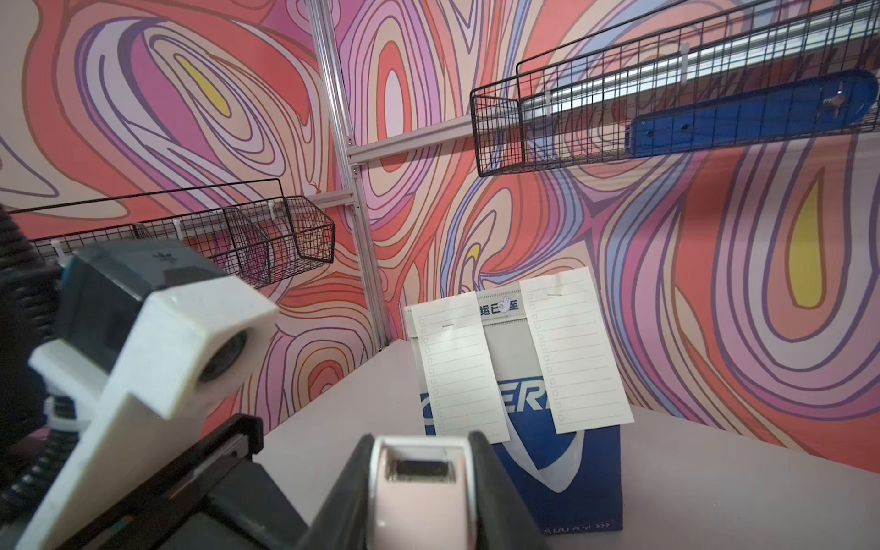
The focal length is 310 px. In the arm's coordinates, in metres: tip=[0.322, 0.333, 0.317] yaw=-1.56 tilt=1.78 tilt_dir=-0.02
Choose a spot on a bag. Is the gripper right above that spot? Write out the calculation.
Bag: at (571, 486)
Going straight down, the gripper lands at: (427, 450)
Offset right in the picture ≈ 0.121 m
Offset up in the picture ≈ 0.185 m (measured parallel to the ground, though from here the point appears below the landing spot)
Picture right, in the arm's axes = (cos(yaw), sin(yaw)) = (cos(-1.56), sin(-1.56)) = (0.011, -1.000)
Picture up, in the arm's axes = (-sin(yaw), cos(yaw)) = (1.000, 0.011)
Move = offset right × picture right + offset up × picture up = 0.121 × (0.011, -1.000) + 0.185 × (1.000, 0.011) = (0.186, -0.119) m
New position = tip + move = (0.322, 0.333) + (0.186, -0.119) = (0.508, 0.214) m
Length of the move = √(0.186² + (-0.119)²) = 0.221 m
Lined up (within 0.02 m)? 0.221 ≥ 0.02, so no
